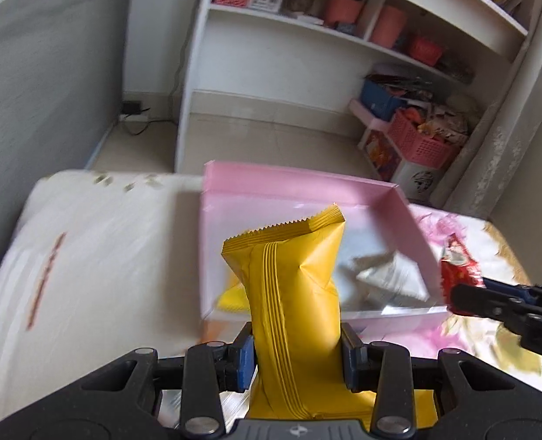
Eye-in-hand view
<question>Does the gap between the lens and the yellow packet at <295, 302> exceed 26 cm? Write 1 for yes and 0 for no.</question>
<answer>0</answer>
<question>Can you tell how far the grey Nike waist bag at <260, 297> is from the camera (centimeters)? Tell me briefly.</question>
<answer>I can't answer that: there isn't a grey Nike waist bag in the photo.</answer>
